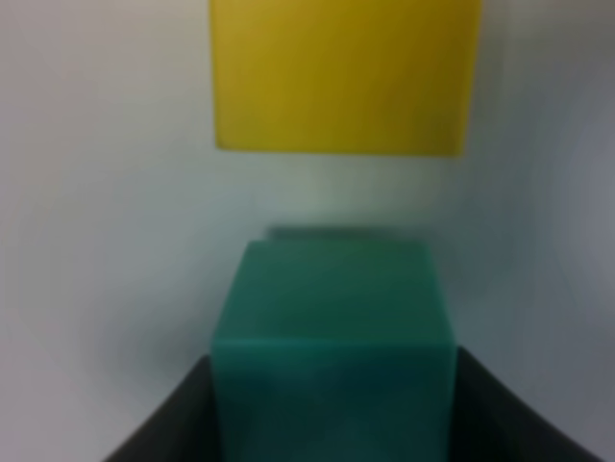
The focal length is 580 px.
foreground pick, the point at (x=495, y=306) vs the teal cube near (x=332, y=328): The teal cube near (x=332, y=328)
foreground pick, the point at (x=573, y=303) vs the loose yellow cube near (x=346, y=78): The loose yellow cube near (x=346, y=78)
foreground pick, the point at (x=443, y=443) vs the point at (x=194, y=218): The point at (x=443, y=443)
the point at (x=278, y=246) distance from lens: 13.2 cm
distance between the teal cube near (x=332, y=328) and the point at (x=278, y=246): 3.3 cm
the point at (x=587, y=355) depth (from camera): 15.0 cm
